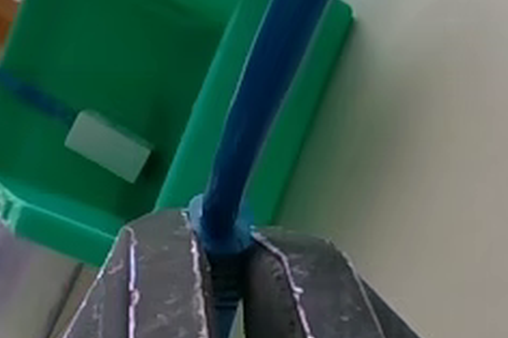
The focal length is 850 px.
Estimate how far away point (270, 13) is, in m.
0.08
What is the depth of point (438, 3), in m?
0.24
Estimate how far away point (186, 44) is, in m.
0.38
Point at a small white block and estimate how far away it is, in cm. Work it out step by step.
Position in the image: (93, 136)
Opposite edges: (74, 127), (143, 165)
Apparent size = sqrt((143 - 74)^2 + (165 - 127)^2) = 79 px
True size: about 3.3 cm
Depth = focal length * true size / apparent size = 850 * 3.3 / 79 = 35.5 cm
